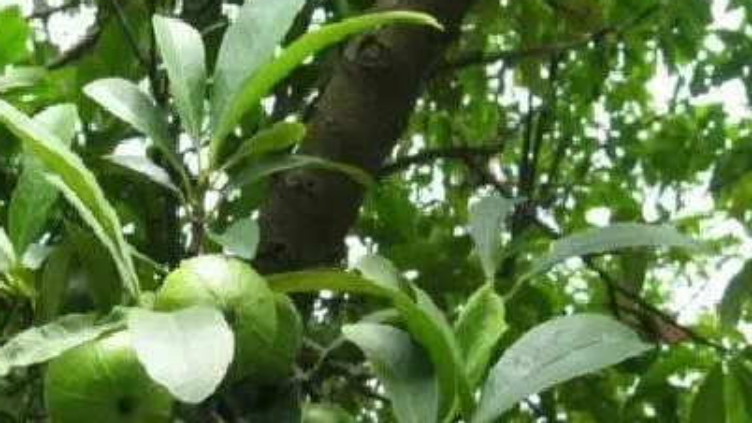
[request] So how far away from us is the fruit cluster at (144,408) in this picture, in inches? Leave out the unit.
[reply] 29.2
[request] Checking: how far is the unripe fruit at (109,403) from my camera right now, in inches? Leave out the unit.
[reply] 28.9
